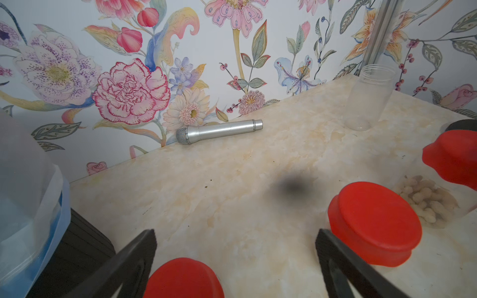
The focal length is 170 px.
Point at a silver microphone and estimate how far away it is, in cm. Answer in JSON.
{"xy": [189, 134], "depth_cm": 43.5}
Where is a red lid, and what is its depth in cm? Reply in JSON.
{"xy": [184, 277], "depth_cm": 14.5}
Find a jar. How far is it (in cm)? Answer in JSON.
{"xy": [431, 174], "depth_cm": 21.0}
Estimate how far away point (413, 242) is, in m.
0.137
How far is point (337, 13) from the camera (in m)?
0.463
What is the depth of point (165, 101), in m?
0.407
